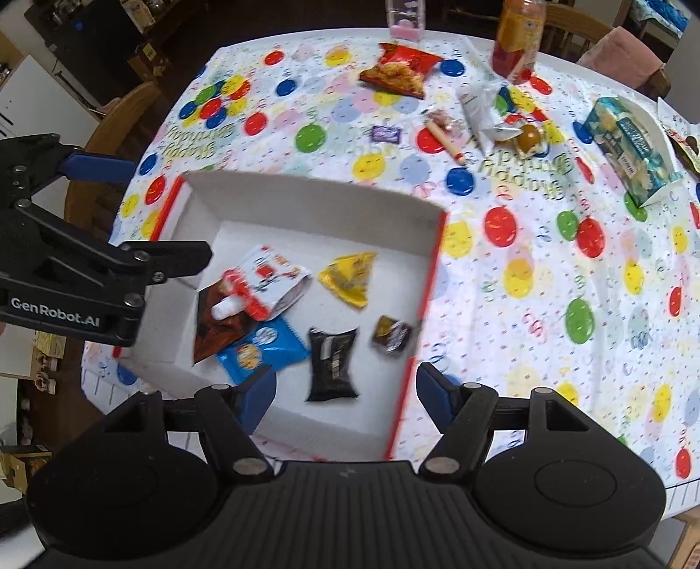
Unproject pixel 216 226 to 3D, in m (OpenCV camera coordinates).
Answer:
(-0.169, -0.085, 0.397)

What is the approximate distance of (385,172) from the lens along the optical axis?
38.4 centimetres

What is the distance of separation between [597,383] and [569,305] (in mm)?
99

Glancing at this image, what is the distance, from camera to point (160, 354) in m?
0.332

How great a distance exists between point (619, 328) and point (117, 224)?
741 mm

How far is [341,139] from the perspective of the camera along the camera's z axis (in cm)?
40.8

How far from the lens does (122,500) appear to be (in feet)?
0.125

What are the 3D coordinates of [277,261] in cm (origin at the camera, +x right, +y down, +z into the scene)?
(-7.3, -3.2, 34.1)

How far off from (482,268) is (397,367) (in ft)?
0.465

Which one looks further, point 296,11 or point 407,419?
point 296,11

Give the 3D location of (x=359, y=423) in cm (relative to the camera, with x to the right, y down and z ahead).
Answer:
(1.3, 13.4, 31.6)

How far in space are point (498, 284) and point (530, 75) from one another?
37.3cm

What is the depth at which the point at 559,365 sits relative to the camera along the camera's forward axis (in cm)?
29.7

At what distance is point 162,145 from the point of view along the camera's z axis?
467mm

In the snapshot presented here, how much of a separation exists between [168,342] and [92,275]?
295 millimetres

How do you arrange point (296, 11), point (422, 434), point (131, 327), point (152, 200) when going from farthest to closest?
point (296, 11)
point (152, 200)
point (422, 434)
point (131, 327)

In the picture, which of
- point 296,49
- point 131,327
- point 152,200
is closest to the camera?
point 131,327

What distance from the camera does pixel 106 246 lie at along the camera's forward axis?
0.098 m

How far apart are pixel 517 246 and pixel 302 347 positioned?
0.264 m

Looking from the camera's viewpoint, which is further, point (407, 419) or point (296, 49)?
point (296, 49)

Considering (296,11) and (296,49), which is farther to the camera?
(296,11)

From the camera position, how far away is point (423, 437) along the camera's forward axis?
0.304m

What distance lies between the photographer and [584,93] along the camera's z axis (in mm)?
378
